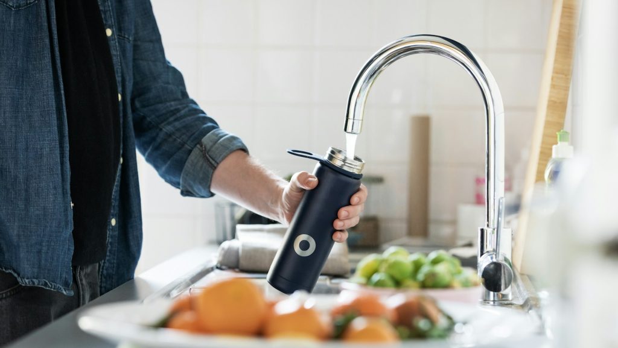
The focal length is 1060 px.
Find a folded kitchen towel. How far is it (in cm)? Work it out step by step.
Pixel: (265, 249)
Edge pixels: (221, 245), (349, 260)
Span in the image = √((349 − 221)² + (260 − 245)²) = 129 px
Physical span ≈ 25.3 cm
Depth = focal length × physical span ÷ span in the image = 1060 × 25.3 ÷ 129 = 207.9 cm
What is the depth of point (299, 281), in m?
1.500
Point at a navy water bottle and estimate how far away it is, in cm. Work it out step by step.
Pixel: (314, 221)
Edge pixels: (285, 292), (344, 152)
Span in the image = √((344 − 285)² + (292 − 152)²) = 152 px
Physical span ≈ 21.5 cm
Depth = focal length × physical span ÷ span in the image = 1060 × 21.5 ÷ 152 = 149.9 cm
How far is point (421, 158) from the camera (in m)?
2.843
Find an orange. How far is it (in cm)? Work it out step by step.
Pixel: (232, 307)
Edge pixels: (194, 304), (266, 309)
Span in the image = √((266 − 194)² + (309 − 304)²) = 72 px
Physical span ≈ 7.7 cm
Depth = focal length × physical span ÷ span in the image = 1060 × 7.7 ÷ 72 = 113.4 cm
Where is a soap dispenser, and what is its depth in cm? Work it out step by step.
Pixel: (558, 157)
Edge pixels: (548, 185), (567, 131)
Span in the image = √((567 − 548)² + (185 − 131)²) = 57 px
Physical span ≈ 9.7 cm
Depth = focal length × physical span ÷ span in the image = 1060 × 9.7 ÷ 57 = 180.4 cm
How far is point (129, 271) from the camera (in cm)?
191.8
